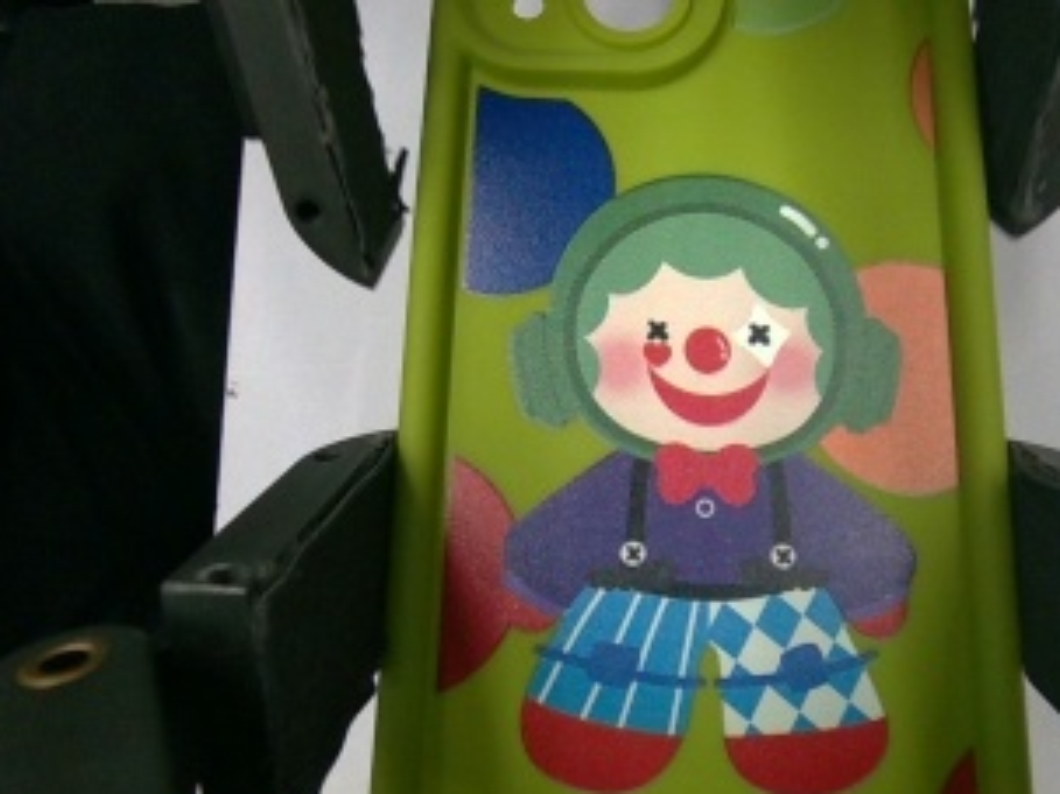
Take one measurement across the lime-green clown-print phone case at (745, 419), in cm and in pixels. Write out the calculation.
Actual size ≈ 6.4 cm
Endpoints: (404, 419), (998, 419)
Size in pixels = 998 − 404 = 594 px
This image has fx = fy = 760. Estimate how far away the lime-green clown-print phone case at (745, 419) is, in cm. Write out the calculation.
Depth = focal length × actual size / size in pixels = 760 × 6.4 / 594 = 8.2 cm
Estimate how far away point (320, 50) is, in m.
0.09
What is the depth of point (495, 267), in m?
0.09
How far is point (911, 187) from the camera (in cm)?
8.7
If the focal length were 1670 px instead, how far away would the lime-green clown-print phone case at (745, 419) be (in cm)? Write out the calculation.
Depth = focal length × actual size / size in pixels = 1670 × 6.4 / 594 = 18.0 cm
